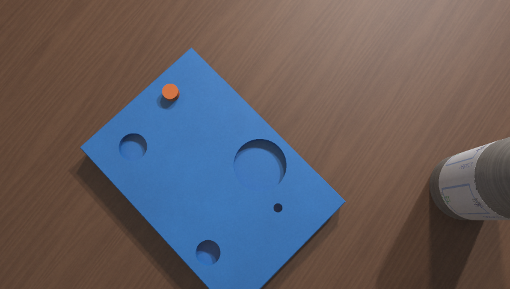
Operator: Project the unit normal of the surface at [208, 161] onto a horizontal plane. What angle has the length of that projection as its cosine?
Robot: approximately 90 degrees
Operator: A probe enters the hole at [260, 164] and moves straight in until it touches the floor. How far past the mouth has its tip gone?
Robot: approximately 0.6 cm
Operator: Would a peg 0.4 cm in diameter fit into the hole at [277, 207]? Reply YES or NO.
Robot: YES
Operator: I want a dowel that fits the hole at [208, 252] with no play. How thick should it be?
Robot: approximately 1.6 cm
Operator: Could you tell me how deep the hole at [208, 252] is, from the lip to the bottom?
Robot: approximately 0.8 cm
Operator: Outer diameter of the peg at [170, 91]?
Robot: approximately 1.0 cm
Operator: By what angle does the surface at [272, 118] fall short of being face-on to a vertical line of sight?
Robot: approximately 0 degrees
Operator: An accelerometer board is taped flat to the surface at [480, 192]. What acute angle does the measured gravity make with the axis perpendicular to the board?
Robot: approximately 89 degrees
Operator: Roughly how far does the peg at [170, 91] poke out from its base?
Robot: approximately 0.6 cm
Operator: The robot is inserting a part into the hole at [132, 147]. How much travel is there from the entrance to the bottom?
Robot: approximately 0.5 cm
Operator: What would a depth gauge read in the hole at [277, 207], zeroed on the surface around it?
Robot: approximately 0.6 cm
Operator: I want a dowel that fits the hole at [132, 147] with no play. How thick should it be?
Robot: approximately 1.9 cm
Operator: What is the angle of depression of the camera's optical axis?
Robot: approximately 80 degrees
